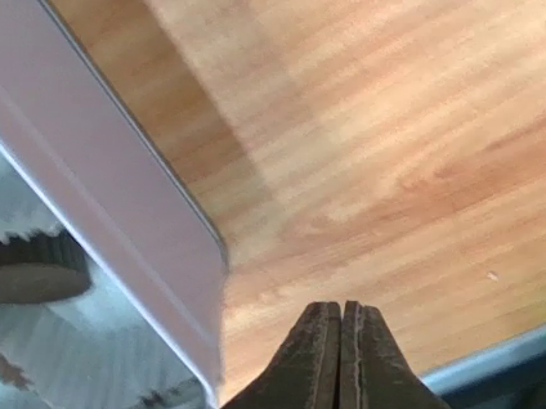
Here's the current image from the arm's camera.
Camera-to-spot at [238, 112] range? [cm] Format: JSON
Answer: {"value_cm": 22.7}
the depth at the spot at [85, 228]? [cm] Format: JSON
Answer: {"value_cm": 18.6}
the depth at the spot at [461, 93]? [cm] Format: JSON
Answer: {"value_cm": 22.3}
